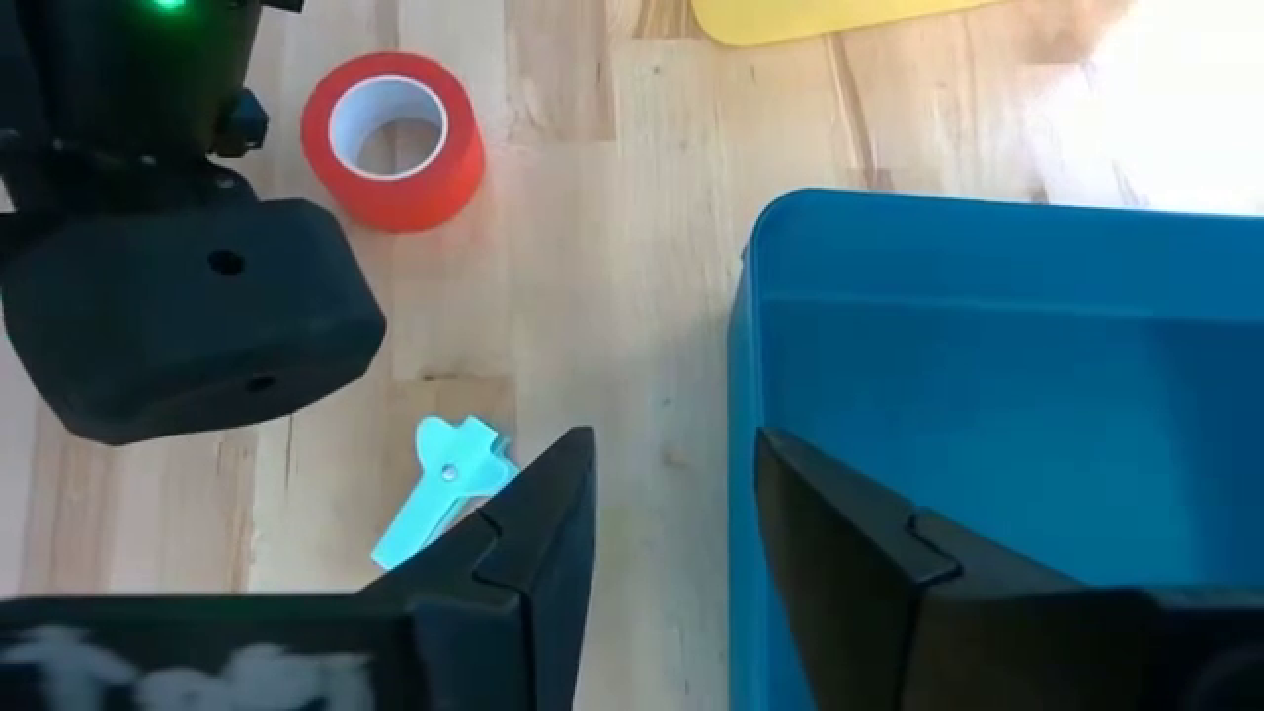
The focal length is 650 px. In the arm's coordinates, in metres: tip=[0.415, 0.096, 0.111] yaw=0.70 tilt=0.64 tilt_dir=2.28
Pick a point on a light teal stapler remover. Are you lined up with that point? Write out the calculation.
Light teal stapler remover: pixel (445, 492)
Spot straight below the gripper: (662, 502)
Gap right in the image ≈ -0.069 m
Gap up in the image ≈ 0.000 m
Image right, in the arm's axes = (cos(yaw), sin(yaw)) = (cos(0.70), sin(0.70)) = (0.765, 0.644)
Image up, in the arm's axes = (-sin(yaw), cos(yaw)) = (-0.644, 0.765)
Move = gap right × image right + gap up × image up = -0.069 × (0.765, 0.644) + 0.000 × (-0.644, 0.765) = (-0.053, -0.044) m
Target = tip + move = (0.415, 0.096) + (-0.053, -0.044) = (0.362, 0.052) m
Distance to move = √((-0.053)² + (-0.044)²) = 0.069 m
Lined up (within 0.02 m)? 0.069 ≥ 0.02, so no
